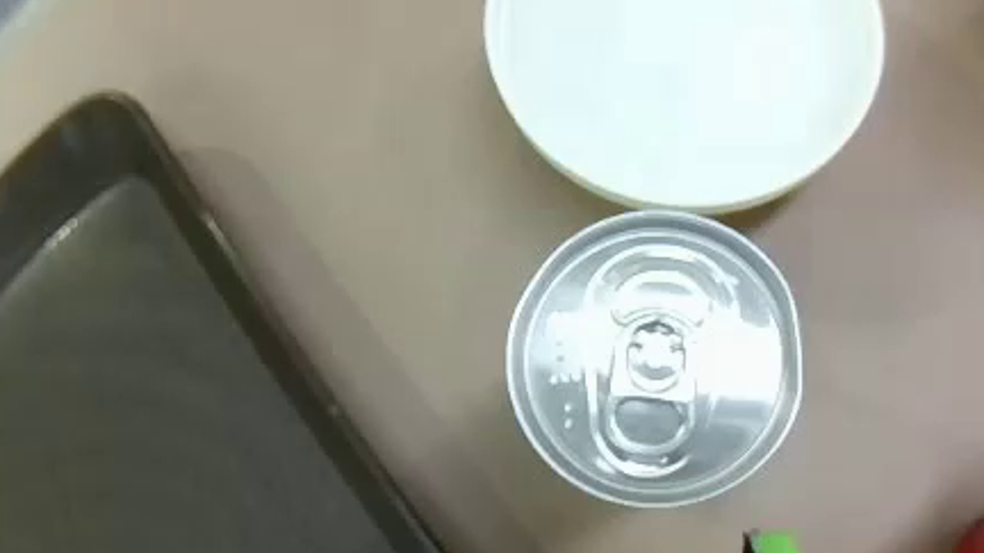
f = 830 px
The can at pixel <652, 335> is roughly 2in across.
